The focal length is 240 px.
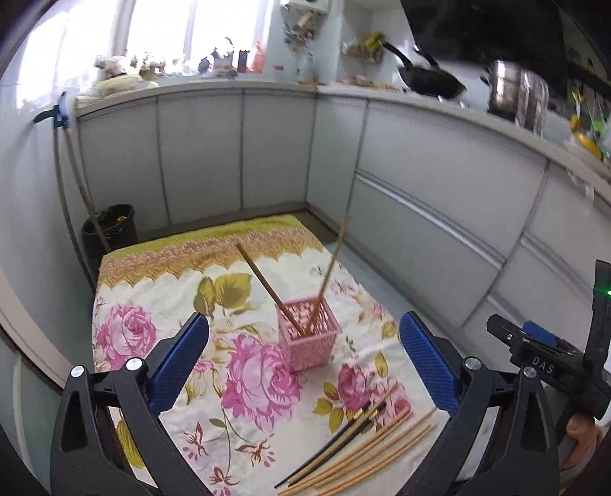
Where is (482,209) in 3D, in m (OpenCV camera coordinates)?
(0.532, -0.121, 0.553)

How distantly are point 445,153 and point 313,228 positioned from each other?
0.859 meters

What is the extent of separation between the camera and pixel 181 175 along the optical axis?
968 mm

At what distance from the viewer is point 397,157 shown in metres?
0.789

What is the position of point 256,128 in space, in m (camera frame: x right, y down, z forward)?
(-0.241, -0.597, 1.030)

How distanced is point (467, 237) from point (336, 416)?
25.36 inches

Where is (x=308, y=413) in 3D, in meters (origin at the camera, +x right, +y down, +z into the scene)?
(0.004, 0.244, 0.290)

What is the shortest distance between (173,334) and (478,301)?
85.4 centimetres

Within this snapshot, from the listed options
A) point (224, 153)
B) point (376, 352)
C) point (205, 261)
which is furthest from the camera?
point (224, 153)

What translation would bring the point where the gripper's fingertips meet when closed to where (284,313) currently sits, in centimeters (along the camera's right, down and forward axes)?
(-3.1, 5.9, 20.6)

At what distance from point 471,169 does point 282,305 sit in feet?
2.161

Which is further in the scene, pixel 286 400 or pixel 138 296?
pixel 138 296

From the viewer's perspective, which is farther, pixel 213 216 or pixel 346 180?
pixel 213 216

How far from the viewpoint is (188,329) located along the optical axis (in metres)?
0.092

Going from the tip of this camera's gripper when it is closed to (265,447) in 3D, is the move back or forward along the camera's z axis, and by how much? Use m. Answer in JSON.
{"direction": "forward", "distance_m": 0.106}

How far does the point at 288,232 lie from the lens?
0.675 m

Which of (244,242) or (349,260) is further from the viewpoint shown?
(349,260)

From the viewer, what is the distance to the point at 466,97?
82.6 cm

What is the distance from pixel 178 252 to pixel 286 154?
2.875 feet

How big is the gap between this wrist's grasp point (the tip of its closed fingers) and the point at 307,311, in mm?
244

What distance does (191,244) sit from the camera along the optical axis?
0.570 meters

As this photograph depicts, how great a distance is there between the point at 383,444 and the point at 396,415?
5.5 centimetres

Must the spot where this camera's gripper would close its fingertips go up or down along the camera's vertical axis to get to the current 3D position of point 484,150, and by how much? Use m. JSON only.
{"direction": "up", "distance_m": 0.322}

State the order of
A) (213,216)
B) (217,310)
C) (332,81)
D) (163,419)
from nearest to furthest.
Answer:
(163,419), (217,310), (213,216), (332,81)

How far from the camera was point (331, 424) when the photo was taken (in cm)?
27.7

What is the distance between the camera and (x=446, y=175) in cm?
63.7

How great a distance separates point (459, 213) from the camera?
24.86 inches
